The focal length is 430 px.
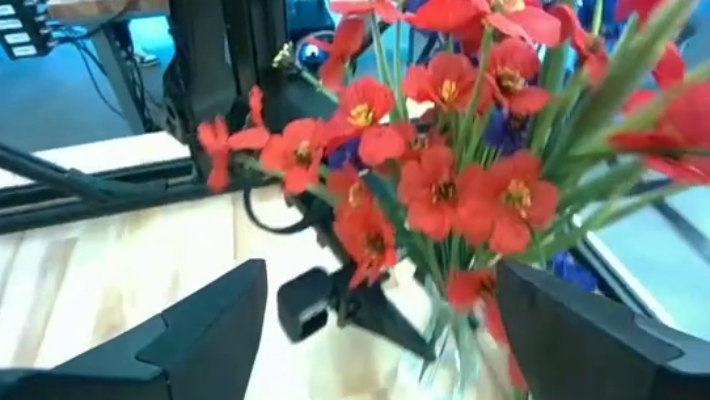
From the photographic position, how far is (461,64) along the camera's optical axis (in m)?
0.157

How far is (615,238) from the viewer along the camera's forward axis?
1532mm

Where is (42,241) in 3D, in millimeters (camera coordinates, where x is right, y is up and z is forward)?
(-378, -51, 506)

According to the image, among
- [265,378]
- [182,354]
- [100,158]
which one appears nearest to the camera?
[182,354]

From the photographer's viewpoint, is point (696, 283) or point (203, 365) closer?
point (203, 365)

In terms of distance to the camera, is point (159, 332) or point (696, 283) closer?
point (159, 332)

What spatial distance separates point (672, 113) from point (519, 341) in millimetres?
83

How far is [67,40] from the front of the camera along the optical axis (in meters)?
1.467

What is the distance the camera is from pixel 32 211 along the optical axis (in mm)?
525

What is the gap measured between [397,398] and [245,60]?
0.294 meters

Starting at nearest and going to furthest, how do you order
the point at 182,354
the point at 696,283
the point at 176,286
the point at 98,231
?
the point at 182,354, the point at 176,286, the point at 98,231, the point at 696,283

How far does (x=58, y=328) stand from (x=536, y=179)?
46.1 cm

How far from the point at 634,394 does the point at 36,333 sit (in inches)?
19.92

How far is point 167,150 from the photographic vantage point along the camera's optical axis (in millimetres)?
631

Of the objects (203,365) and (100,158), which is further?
(100,158)

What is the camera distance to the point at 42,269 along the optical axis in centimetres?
47.3

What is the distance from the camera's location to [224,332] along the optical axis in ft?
0.252

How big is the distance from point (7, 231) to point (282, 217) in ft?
1.128

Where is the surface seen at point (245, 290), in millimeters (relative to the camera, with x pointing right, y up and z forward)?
(-22, -19, 87)

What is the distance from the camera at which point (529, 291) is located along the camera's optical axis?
0.090 metres

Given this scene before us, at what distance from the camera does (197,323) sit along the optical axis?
0.230 ft

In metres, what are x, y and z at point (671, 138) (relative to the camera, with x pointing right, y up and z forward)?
(0.091, 0.018, 0.122)
